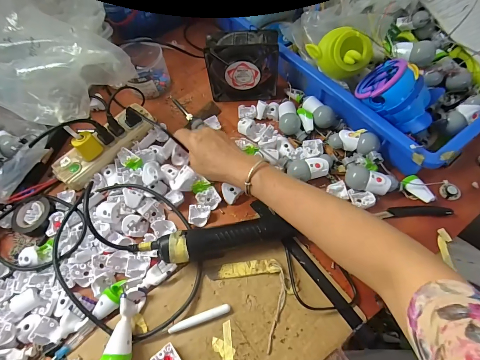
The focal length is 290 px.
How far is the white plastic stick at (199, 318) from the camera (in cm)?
37.0
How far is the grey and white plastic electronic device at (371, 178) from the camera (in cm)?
43.3
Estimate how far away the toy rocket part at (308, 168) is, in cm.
45.3
